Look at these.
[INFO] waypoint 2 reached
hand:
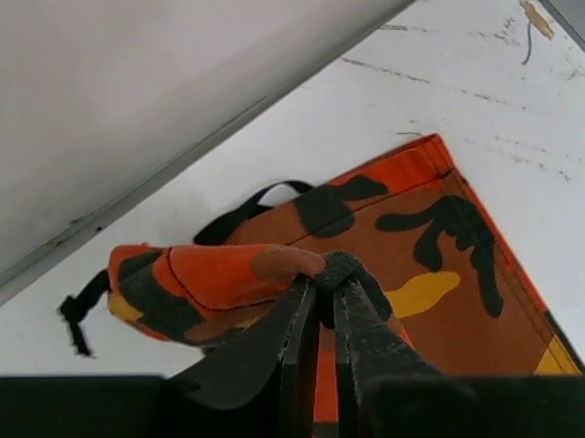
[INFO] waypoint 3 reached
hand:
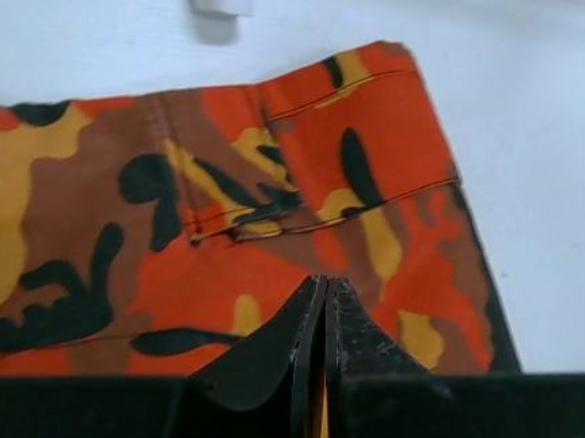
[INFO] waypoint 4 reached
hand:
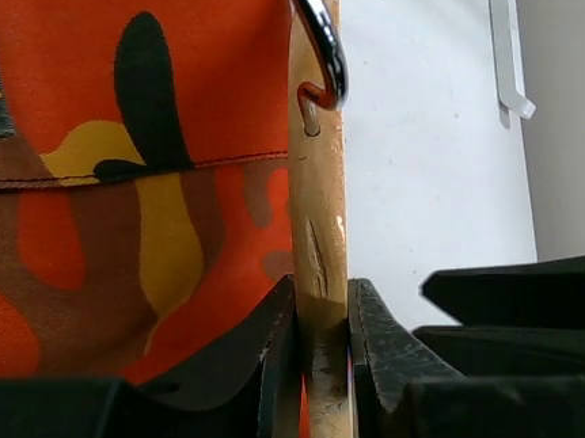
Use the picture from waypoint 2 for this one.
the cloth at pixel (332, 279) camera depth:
5.3 inches.
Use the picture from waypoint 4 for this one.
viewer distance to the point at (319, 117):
4.3 inches.
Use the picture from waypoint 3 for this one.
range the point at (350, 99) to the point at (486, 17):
8.9 inches.
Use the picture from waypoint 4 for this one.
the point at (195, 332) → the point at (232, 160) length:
2.1 inches.
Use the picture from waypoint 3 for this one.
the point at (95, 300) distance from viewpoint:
9.3 inches.
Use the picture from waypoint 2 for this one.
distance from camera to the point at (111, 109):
10.4 inches.
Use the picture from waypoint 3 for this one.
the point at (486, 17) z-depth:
18.0 inches.
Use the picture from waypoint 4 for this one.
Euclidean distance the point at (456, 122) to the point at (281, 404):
15.6 inches.
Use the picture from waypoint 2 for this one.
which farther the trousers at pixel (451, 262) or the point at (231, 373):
The trousers at pixel (451, 262).
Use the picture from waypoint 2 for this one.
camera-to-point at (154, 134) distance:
12.3 inches.
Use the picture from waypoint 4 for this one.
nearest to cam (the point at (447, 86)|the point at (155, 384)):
The point at (155, 384).
